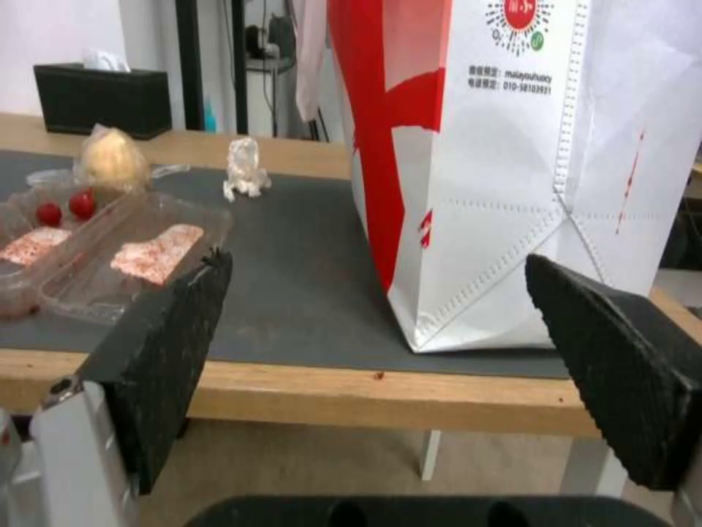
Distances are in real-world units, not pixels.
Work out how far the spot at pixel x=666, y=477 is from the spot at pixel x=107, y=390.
4.5 inches

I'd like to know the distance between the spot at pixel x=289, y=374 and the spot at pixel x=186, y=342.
7.3 inches

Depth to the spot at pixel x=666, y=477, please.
2.8 inches

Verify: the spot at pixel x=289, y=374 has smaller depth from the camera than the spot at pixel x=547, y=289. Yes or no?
No

